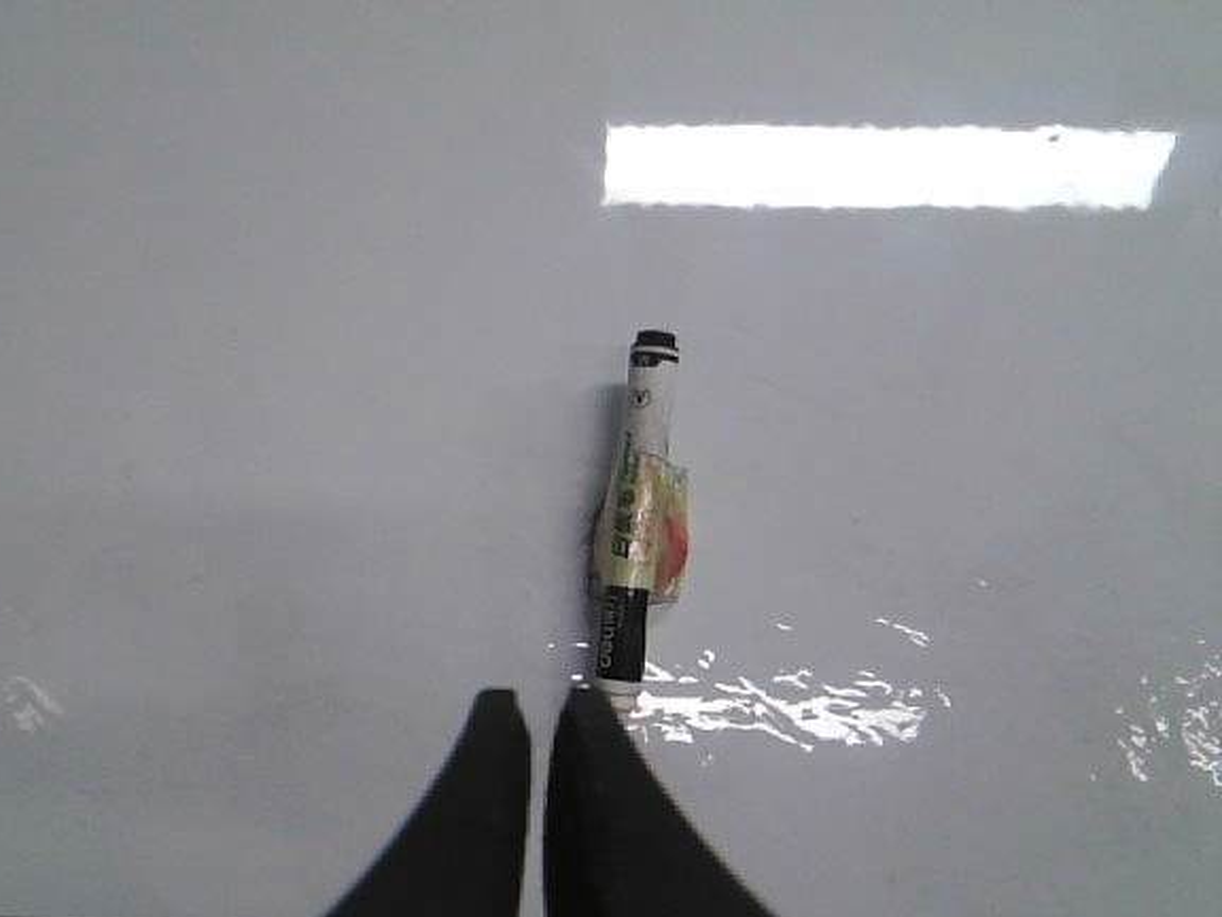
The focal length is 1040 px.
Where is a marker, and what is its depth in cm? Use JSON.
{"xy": [654, 359], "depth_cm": 31.7}
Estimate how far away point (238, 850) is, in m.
0.319
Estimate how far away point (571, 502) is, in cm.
34.1
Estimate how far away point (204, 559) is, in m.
0.332
